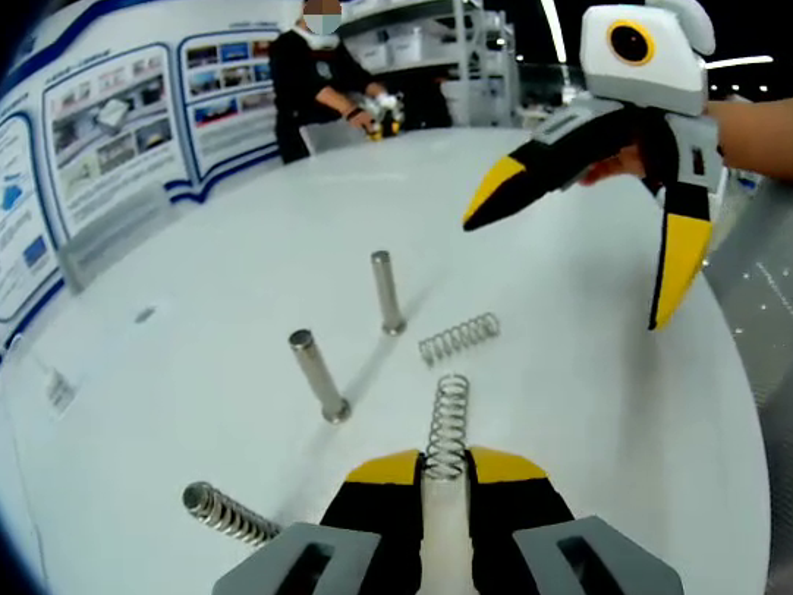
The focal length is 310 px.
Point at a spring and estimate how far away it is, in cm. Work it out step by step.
Location: (481, 327)
Endpoints: (421, 355), (497, 321)
Apparent span = √((497 - 421)² + (355 - 321)²) = 83 px
Actual span ≈ 5.5 cm
Depth = focal length · actual span / apparent span = 310 · 5.5 / 83 = 20.5 cm
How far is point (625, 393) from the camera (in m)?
0.15
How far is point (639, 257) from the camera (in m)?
0.27
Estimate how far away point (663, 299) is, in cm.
9.6
